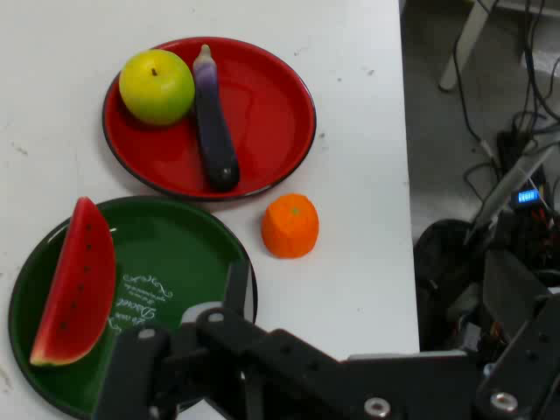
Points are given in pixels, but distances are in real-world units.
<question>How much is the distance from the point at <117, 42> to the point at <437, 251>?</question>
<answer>26.7 inches.</answer>
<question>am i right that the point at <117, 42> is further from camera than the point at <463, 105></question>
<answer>No.</answer>
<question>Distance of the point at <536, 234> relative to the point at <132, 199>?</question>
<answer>28.3 inches.</answer>
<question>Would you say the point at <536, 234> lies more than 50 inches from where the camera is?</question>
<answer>No.</answer>
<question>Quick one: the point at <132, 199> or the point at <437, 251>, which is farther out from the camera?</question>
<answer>The point at <437, 251>.</answer>
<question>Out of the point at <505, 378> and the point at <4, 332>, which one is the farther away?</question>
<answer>The point at <4, 332>.</answer>
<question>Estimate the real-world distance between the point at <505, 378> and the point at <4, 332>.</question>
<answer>19.5 inches.</answer>
